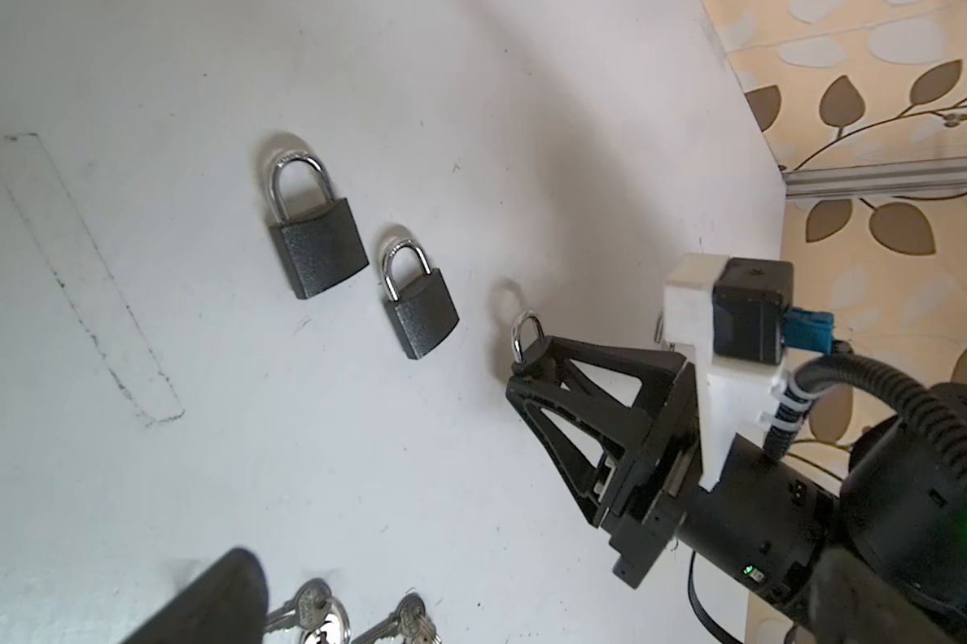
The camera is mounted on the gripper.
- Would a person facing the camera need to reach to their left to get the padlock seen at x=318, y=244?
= no
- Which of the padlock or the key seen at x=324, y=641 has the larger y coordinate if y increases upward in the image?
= the padlock
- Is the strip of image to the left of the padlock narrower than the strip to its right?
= yes
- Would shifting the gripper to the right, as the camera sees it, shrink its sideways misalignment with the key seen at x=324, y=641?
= no
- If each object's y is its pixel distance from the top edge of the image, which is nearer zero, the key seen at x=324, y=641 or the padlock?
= the padlock
